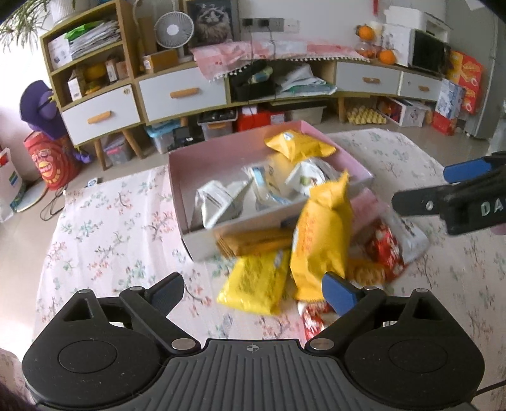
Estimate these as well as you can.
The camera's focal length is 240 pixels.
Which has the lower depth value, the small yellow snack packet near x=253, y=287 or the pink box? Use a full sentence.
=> Measured from the camera, the closer of the small yellow snack packet near x=253, y=287 and the pink box is the small yellow snack packet.
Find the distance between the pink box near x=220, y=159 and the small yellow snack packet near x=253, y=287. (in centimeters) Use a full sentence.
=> In the real scene, the pink box near x=220, y=159 and the small yellow snack packet near x=253, y=287 are separated by 25.4 centimetres, point to point.
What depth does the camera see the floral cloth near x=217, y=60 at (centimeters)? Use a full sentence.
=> The picture puts the floral cloth near x=217, y=60 at a depth of 80.7 centimetres.
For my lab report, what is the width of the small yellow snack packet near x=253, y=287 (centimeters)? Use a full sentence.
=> The physical width of the small yellow snack packet near x=253, y=287 comes out to 5.3 centimetres.
